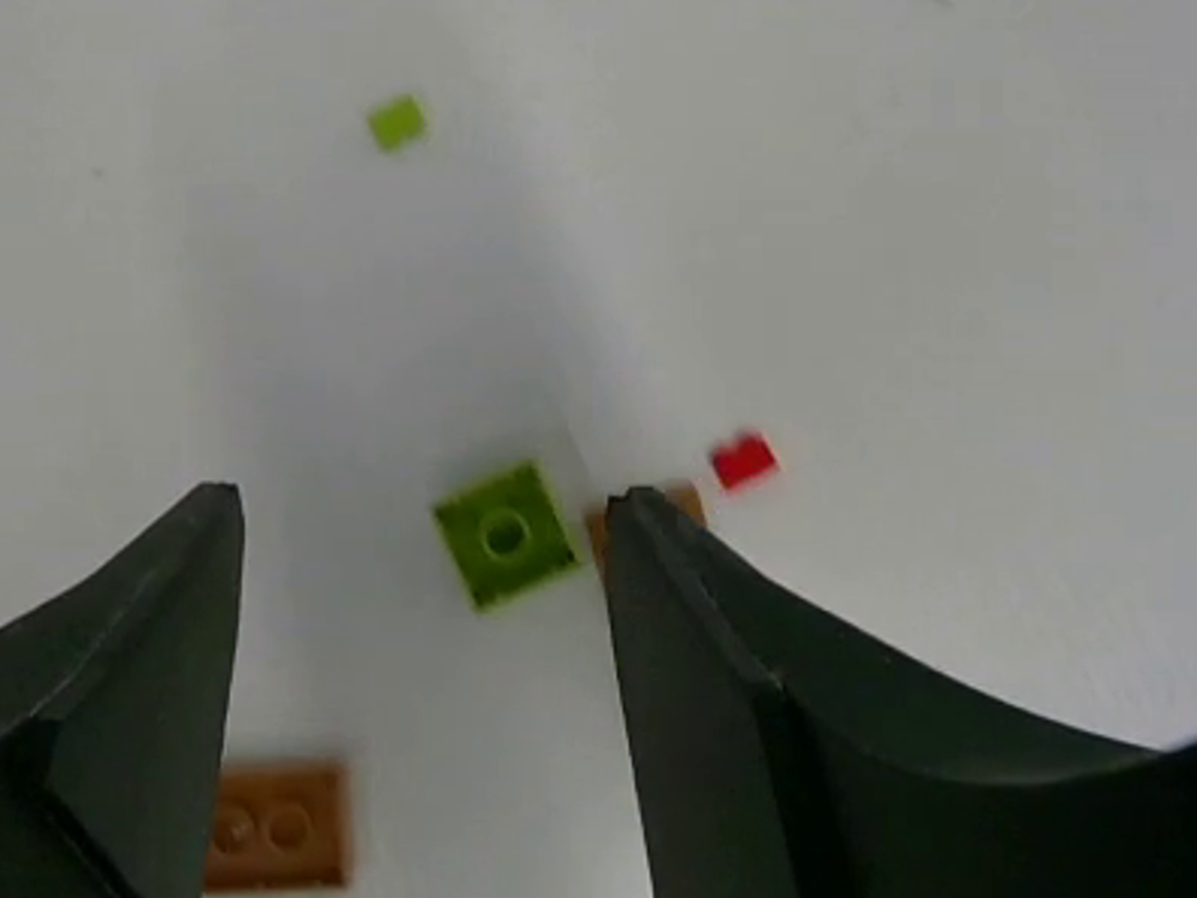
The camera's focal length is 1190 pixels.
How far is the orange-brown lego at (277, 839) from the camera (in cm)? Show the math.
True size ≈ 3.1 cm
Endpoints: (274, 767), (280, 891)
Size in the image = √((280 - 274)² + (891 - 767)²) = 124 px
Distance from the camera = focal length × true size / size in the image = 1190 × 3.1 / 124 = 29.8 cm
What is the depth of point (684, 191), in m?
0.35
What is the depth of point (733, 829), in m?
0.09
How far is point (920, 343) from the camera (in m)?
0.33
